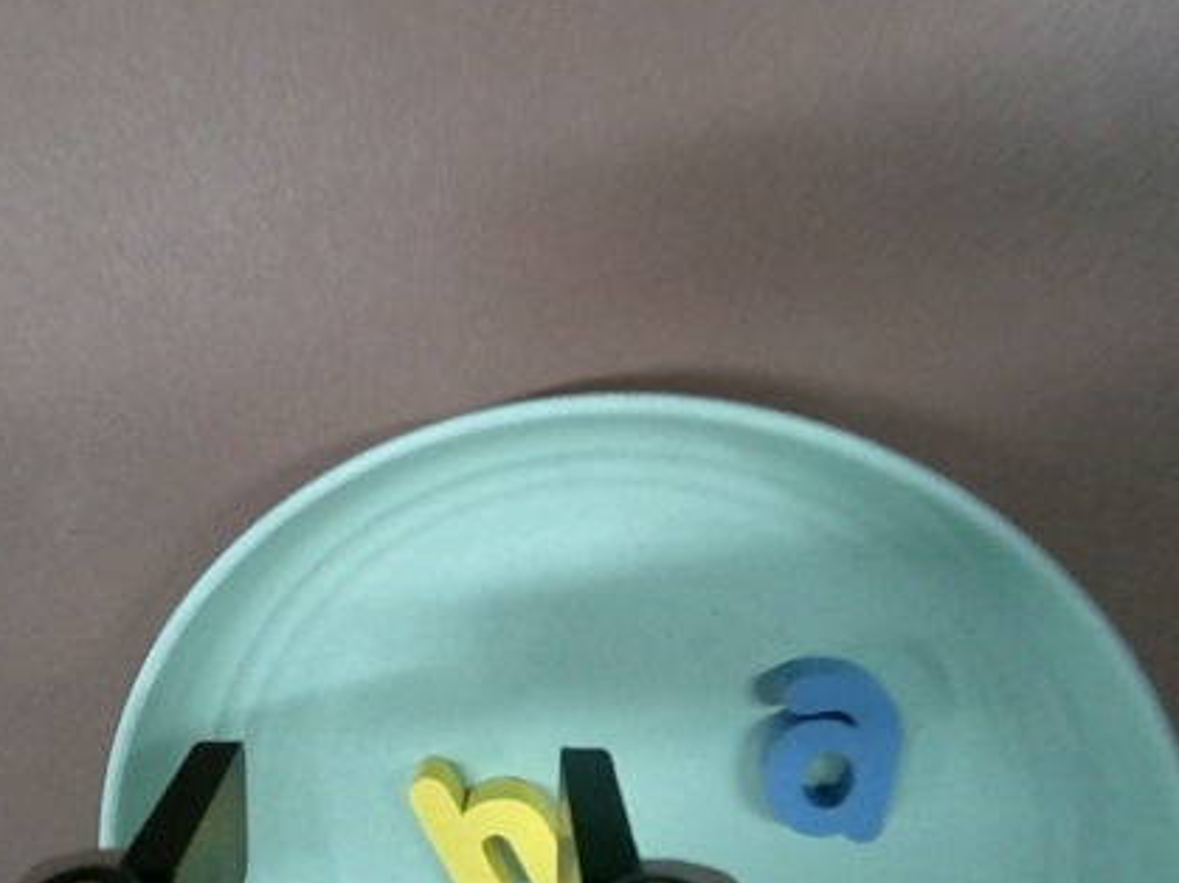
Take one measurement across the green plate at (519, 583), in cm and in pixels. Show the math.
Physical size ≈ 18.3 cm
Edges: (116, 740), (1174, 740)
Apparent size = 1174 − 116 = 1058 px
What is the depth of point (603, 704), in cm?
21.5
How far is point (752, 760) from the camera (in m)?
0.214
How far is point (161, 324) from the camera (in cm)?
21.5
